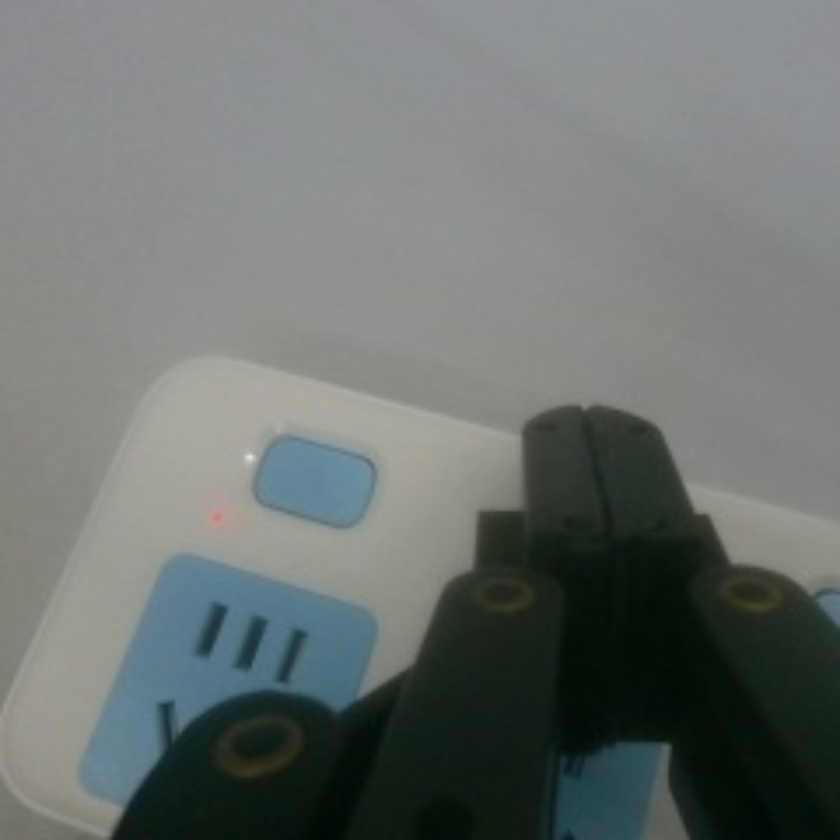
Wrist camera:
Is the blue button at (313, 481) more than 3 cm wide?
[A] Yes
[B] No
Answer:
B
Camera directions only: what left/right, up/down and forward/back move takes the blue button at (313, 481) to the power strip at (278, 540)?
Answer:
0.5 cm to the left, 0.9 cm down, 0.3 cm back
